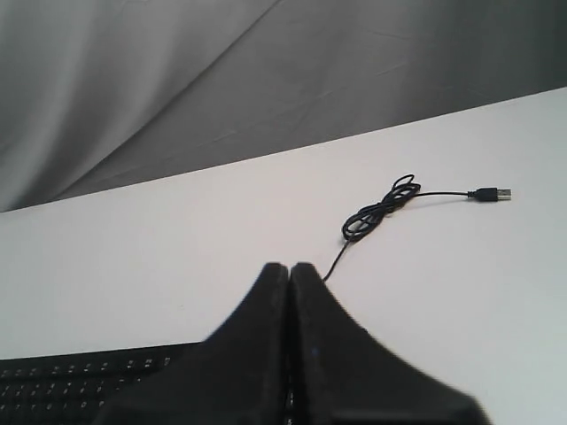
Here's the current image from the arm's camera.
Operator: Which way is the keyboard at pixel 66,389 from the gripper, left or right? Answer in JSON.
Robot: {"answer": "left"}
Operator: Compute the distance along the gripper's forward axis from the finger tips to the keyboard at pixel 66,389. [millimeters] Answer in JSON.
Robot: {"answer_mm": 210}
